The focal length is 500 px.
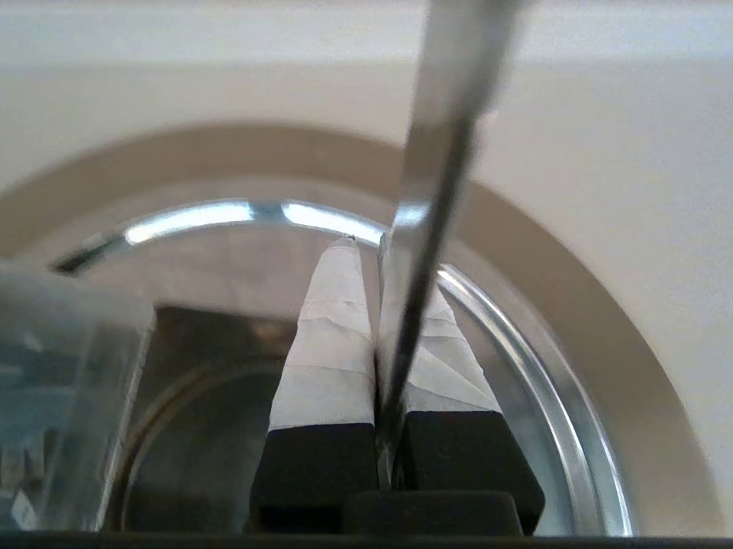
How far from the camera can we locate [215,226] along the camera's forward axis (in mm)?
196

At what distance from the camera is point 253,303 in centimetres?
18.6

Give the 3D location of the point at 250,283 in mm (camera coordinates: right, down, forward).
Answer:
(-45, 3, 189)

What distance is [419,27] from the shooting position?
242mm

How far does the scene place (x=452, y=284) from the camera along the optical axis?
0.652ft

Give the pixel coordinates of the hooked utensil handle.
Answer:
[438,145]

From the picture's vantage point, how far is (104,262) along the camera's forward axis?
0.603 feet

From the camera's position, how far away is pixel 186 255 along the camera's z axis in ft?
0.622

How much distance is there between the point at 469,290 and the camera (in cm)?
19.7

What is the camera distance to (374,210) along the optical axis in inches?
8.18

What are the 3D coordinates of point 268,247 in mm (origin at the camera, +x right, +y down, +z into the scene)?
(-39, -11, 196)
